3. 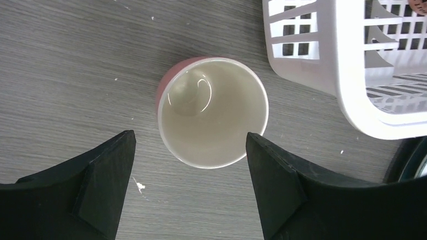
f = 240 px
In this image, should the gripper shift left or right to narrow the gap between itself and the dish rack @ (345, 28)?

Right

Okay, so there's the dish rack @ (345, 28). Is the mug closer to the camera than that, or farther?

Farther

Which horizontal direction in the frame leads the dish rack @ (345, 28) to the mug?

Left

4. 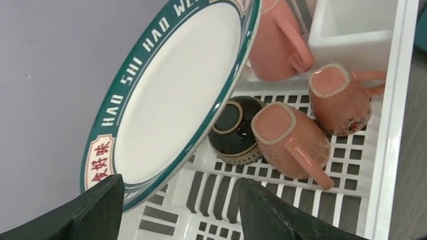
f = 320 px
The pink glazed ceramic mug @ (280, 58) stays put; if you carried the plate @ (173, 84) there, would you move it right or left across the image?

Right

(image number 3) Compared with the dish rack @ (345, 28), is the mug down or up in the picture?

Down

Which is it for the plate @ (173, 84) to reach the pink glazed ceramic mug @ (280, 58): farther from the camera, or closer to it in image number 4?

Farther

